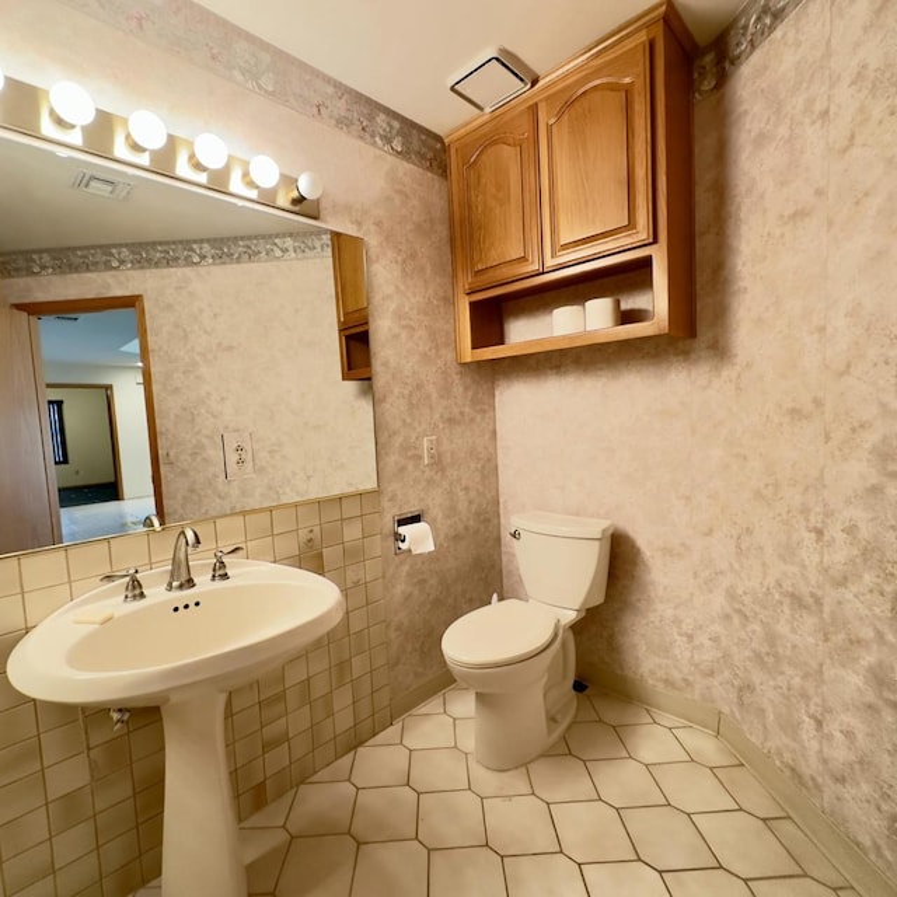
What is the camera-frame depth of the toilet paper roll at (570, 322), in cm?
162.2
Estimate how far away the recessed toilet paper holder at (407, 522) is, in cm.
176.5
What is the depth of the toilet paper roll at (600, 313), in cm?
153.9
